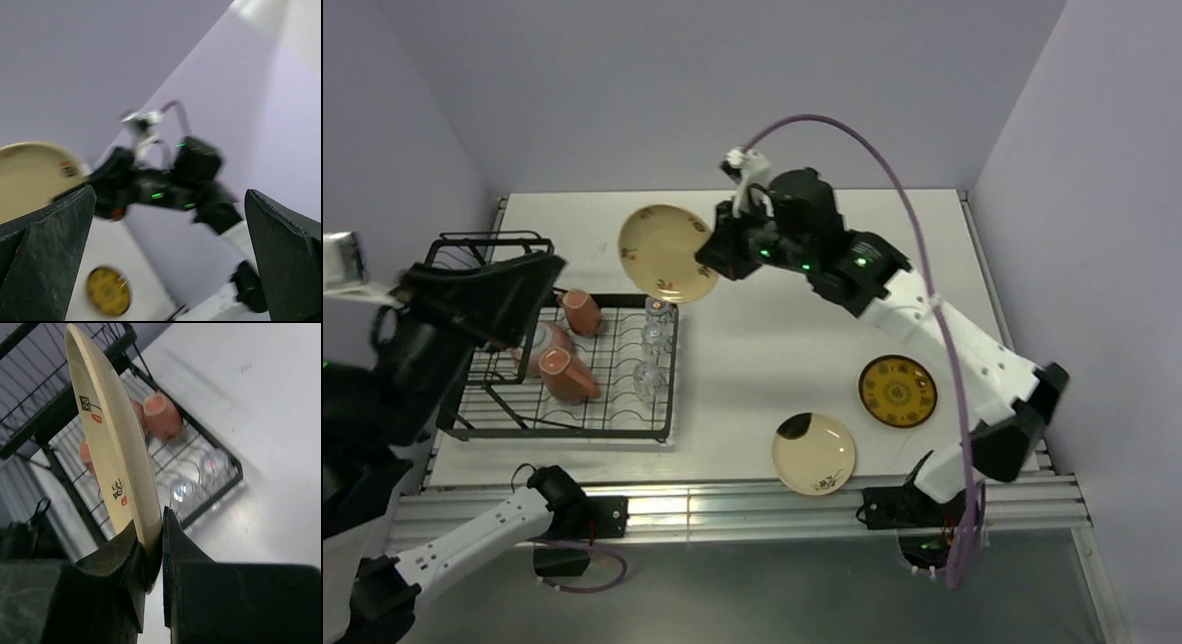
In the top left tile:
how far from the held plate near [12, 184] are the gripper tips right now
(A) 26.4 centimetres (B) 45.5 centimetres
Answer: A
